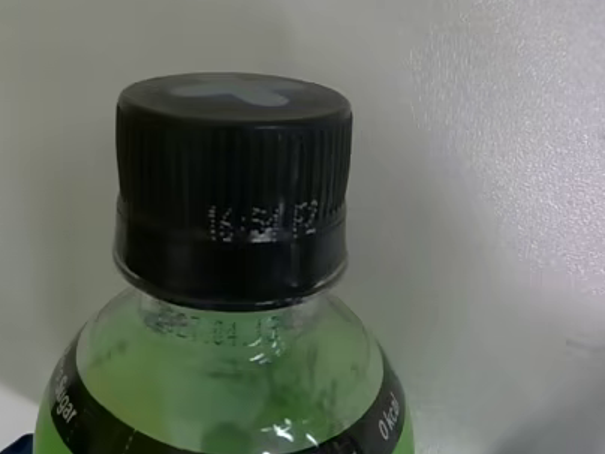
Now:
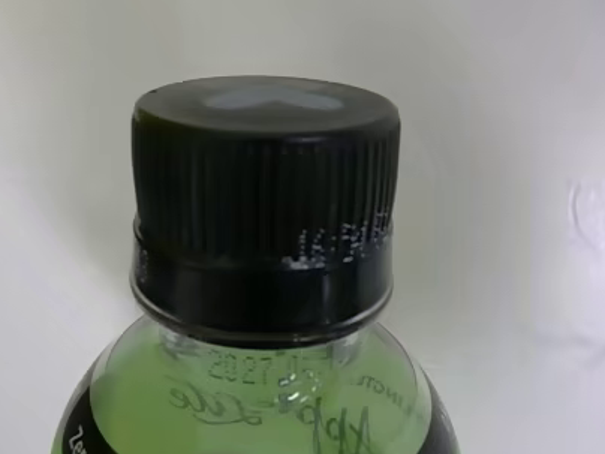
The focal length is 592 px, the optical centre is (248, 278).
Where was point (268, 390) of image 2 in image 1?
moved
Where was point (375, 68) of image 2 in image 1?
[284, 24]
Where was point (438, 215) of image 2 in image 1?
[420, 209]
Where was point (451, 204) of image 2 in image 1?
[435, 191]
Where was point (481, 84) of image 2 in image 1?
[441, 12]
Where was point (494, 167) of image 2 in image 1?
[486, 126]
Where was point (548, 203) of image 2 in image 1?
[573, 160]
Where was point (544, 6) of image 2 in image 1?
out of view
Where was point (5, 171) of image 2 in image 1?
out of view
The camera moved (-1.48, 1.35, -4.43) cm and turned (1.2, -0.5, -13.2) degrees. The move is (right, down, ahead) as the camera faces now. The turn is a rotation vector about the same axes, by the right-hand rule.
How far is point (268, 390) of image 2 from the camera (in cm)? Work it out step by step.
Same point in image 1: it moved, so can't triangulate
Depth by eye ≈ 7.8 cm
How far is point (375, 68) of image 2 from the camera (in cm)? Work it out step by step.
Same point in image 1: (284, 24)
Lens distortion: small
Without the rotation = (284, 24) rotated by (-1.2, 0.5, 13.2) degrees = (344, 54)
Parallax in x = 344 - 375 = -31 px
Pixels from centre = 344 - 248 = 96 px
Depth = (focal length × move right - pixels from centre × move ahead) / parallax = (592 × (-1.48) - 96 × (-4.43)) / (-31) = (-876.16 - (-425.28)) / (-31) = -450.88 / (-31) = 14.5 cm
